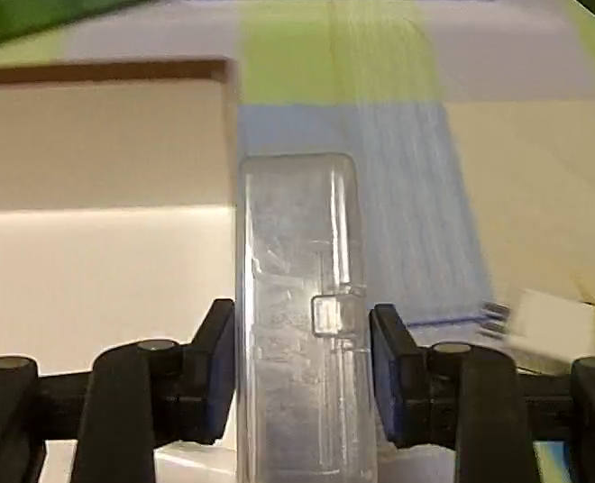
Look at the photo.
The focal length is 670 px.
How far apart, point to point, are point column 318, row 76 and the checked cloth at column 550, row 159?
=> Approximately 18 centimetres.
Depth check: which is nearer the camera, the checked cloth at column 550, row 159 or point column 100, row 423?
=> Point column 100, row 423.
Which is at a greater distance from the camera, point column 364, row 147 or point column 486, row 318?
=> Point column 364, row 147.
